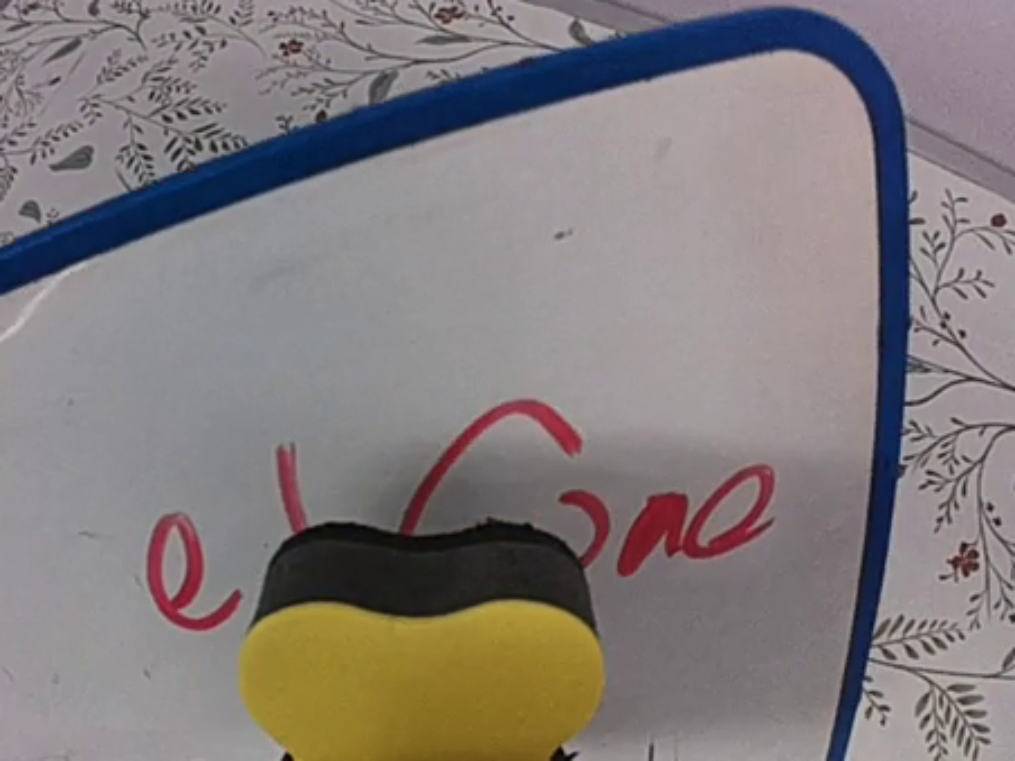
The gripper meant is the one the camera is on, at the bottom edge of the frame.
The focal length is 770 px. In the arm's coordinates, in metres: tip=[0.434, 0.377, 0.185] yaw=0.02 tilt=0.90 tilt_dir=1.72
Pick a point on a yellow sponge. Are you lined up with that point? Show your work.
Yellow sponge: at (423, 663)
Where the gripper would land if lowered vertically: (424, 758)
Error right in the picture ≈ 0.005 m
Error up in the picture ≈ 0.012 m
Picture right, in the arm's axes = (cos(yaw), sin(yaw)) = (cos(0.02), sin(0.02)) = (1.000, 0.020)
Picture up, in the arm's axes = (-sin(yaw), cos(yaw)) = (-0.020, 1.000)
Move = error right · picture right + error up · picture up = 0.005 · (1.000, 0.020) + 0.012 · (-0.020, 1.000) = (0.005, 0.012) m
Goal = tip + move = (0.434, 0.377) + (0.005, 0.012) = (0.439, 0.389) m
Length of the move = √(0.005² + 0.012²) = 0.013 m
Lined up (within 0.02 m)? 0.013 < 0.02, so yes
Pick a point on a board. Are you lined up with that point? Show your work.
Board: at (636, 281)
Where the gripper would land if lowered vertically: (424, 758)
Error right in the picture ≈ 0.032 m
Error up in the picture ≈ 0.056 m
Picture right, in the arm's axes = (cos(yaw), sin(yaw)) = (cos(0.02), sin(0.02)) = (1.000, 0.020)
Picture up, in the arm's axes = (-sin(yaw), cos(yaw)) = (-0.020, 1.000)
Move = error right · picture right + error up · picture up = 0.032 · (1.000, 0.020) + 0.056 · (-0.020, 1.000) = (0.031, 0.057) m
Goal = tip + move = (0.434, 0.377) + (0.031, 0.057) = (0.465, 0.434) m
Length of the move = √(0.031² + 0.057²) = 0.065 m
Lined up (within 0.02 m)? 0.065 ≥ 0.02, so no
